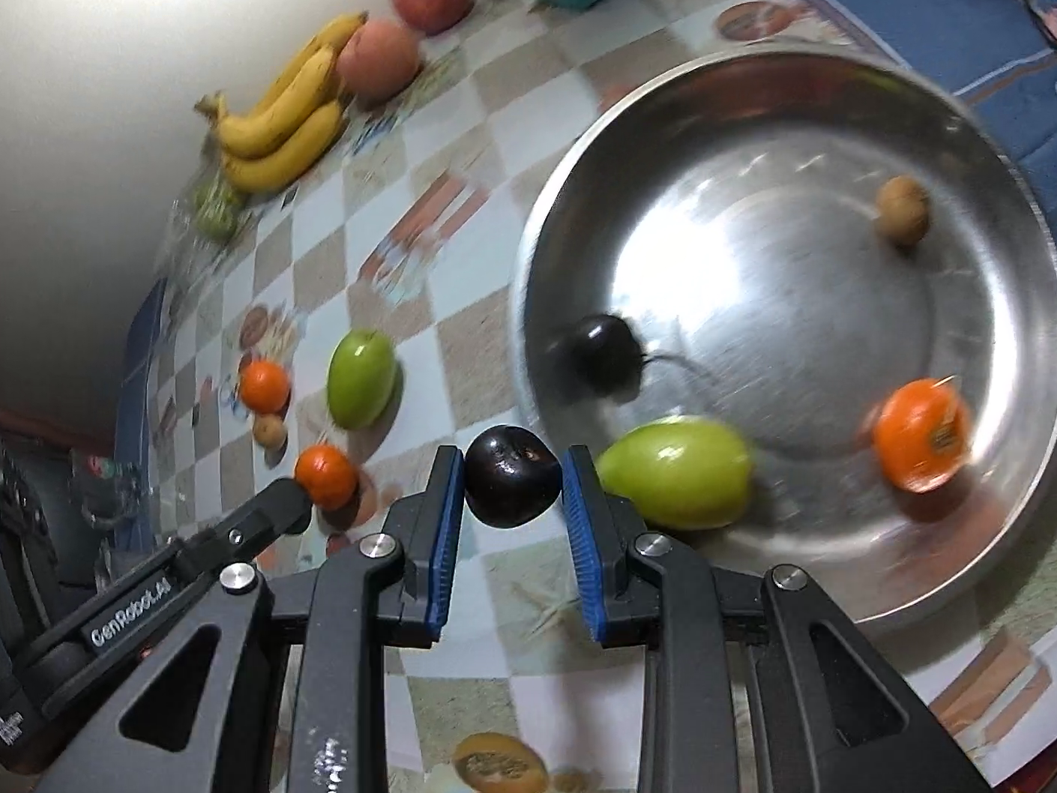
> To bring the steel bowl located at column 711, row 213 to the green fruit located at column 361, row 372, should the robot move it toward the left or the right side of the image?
left
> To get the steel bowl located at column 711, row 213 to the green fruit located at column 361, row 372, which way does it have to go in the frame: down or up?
down
